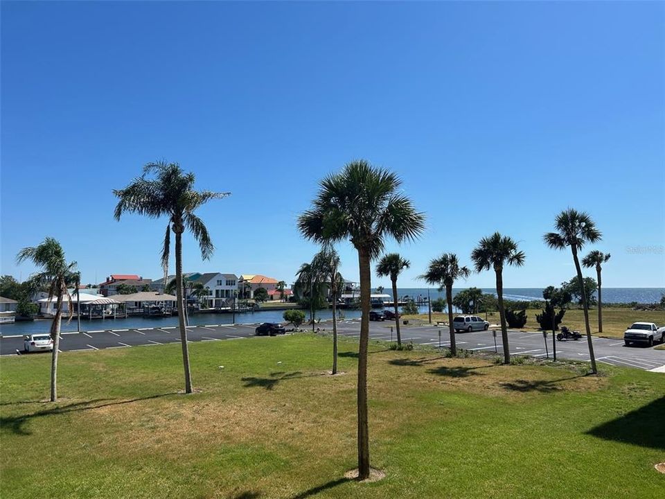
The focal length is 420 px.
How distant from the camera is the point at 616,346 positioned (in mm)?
30969

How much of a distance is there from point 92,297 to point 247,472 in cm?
7249

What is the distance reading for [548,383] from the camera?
17.7m

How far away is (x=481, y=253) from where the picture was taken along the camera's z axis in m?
24.6

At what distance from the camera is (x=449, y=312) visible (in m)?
27.6

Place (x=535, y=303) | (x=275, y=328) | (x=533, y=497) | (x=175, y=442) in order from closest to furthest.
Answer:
(x=533, y=497)
(x=175, y=442)
(x=275, y=328)
(x=535, y=303)

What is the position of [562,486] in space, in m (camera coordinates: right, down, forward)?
(4.17, 4.30, 7.57)

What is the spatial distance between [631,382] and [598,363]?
5.45m

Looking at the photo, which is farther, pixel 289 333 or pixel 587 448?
pixel 289 333

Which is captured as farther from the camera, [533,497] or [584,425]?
[584,425]

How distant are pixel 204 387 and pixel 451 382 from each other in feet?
34.1

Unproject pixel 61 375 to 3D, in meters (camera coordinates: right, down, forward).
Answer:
(-12.90, 6.01, 19.88)

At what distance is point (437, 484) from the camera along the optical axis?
7.79 m

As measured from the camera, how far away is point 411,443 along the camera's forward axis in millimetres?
10203

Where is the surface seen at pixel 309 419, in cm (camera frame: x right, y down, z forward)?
(-69, 509, 1250)

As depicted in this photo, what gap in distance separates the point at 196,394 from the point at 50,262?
7.14m

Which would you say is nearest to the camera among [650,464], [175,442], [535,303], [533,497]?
[533,497]

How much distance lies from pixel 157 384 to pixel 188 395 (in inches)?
119

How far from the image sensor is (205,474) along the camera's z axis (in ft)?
28.0

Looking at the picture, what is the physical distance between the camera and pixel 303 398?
49.6 ft

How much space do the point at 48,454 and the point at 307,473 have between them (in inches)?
250

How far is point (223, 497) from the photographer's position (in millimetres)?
7473

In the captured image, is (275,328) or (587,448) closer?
(587,448)
